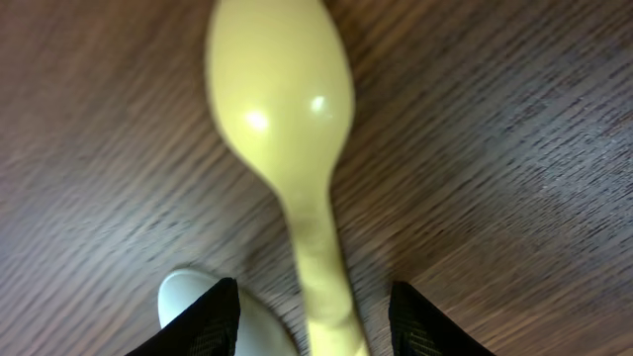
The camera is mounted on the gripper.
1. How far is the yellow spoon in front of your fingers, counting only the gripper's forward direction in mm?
7 millimeters
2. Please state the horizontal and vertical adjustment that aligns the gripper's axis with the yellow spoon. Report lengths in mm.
Left 8 millimeters and up 58 millimeters
